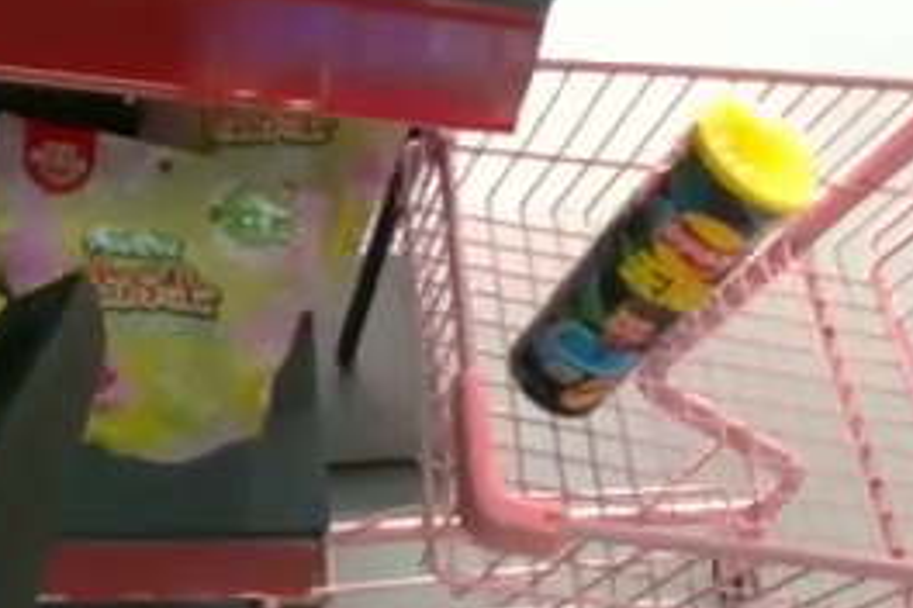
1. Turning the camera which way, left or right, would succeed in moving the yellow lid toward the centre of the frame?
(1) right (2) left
(1)
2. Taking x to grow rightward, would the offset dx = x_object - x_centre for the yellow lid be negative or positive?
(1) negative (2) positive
(2)
